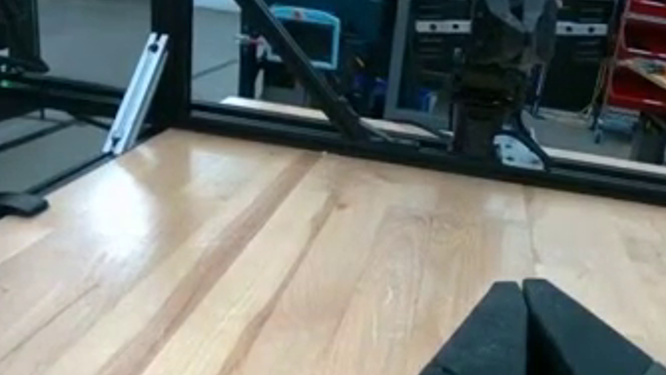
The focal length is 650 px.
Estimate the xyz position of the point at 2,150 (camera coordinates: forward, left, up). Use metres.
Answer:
(2.963, 1.340, 0.152)

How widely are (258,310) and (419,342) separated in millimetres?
107

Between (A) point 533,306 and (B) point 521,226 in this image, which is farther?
(B) point 521,226

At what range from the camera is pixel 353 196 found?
63.1cm

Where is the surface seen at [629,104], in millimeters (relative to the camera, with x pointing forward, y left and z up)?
(3367, -1646, 465)

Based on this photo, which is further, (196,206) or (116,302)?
(196,206)

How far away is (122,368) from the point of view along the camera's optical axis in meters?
0.38

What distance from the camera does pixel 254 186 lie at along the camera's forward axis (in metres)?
0.63

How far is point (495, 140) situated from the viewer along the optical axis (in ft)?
2.46

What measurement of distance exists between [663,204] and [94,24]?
3.68 meters

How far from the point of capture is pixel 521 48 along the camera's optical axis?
521 mm

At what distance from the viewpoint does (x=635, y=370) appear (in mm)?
67

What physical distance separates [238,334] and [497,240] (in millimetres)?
258

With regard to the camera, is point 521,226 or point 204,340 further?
point 521,226

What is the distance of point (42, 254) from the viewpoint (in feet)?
1.60

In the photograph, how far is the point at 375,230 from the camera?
563 mm

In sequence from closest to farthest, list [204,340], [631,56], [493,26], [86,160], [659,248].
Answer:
[204,340]
[493,26]
[659,248]
[86,160]
[631,56]

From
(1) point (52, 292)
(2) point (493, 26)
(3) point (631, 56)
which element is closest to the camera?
(1) point (52, 292)

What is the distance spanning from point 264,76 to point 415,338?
2.68 meters

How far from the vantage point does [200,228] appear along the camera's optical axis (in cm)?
54.3

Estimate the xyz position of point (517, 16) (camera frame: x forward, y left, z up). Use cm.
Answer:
(49.8, -14.7, 13.6)

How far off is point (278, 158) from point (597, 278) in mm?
357

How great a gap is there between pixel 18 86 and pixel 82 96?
74 mm
